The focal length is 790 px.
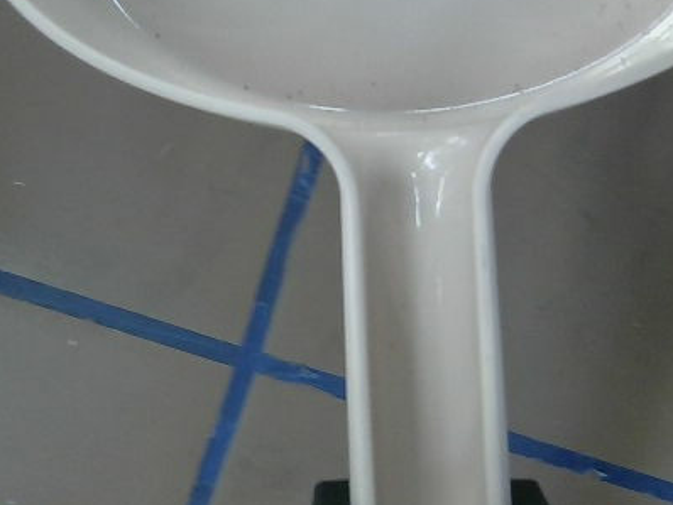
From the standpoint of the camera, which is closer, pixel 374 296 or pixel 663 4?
pixel 374 296

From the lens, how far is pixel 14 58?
1.079 ft

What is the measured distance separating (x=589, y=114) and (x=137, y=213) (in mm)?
206

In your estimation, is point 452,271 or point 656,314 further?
point 656,314

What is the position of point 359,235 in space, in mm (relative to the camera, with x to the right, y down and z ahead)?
(4, -3, 146)

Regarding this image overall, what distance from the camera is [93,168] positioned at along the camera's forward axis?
13.33 inches

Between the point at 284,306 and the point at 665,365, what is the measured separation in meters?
0.186

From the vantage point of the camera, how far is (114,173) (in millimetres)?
340

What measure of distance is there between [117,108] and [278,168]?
72 mm

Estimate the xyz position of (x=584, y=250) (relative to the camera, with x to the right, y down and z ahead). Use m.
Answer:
(0.116, -0.001, 0.363)

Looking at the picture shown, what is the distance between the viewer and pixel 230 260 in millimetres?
350

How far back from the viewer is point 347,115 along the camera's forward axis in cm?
16.8

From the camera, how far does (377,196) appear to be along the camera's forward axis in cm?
15.0

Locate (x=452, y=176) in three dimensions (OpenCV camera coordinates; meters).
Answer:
(0.022, -0.014, 0.149)

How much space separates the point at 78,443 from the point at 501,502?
0.265 m

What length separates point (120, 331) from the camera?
0.351 metres

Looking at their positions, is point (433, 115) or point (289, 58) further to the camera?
point (289, 58)

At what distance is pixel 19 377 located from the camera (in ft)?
1.149

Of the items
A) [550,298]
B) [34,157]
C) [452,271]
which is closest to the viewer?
[452,271]

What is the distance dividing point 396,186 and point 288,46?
8.0 centimetres

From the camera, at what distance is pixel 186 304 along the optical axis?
0.351 m

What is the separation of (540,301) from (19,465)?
24.7cm

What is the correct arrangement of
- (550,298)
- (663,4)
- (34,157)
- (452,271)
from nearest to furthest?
(452,271), (663,4), (34,157), (550,298)
